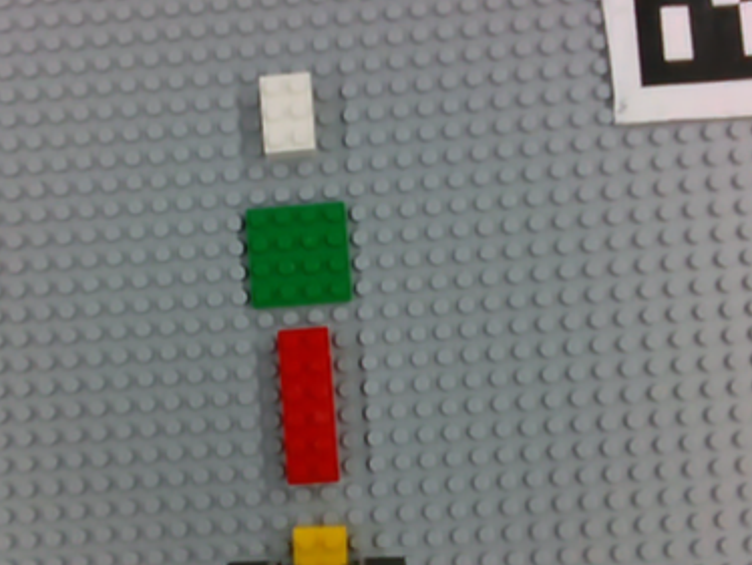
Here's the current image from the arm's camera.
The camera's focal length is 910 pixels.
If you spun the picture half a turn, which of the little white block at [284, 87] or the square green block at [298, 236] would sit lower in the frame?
the little white block
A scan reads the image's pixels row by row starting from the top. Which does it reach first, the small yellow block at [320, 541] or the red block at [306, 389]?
the red block
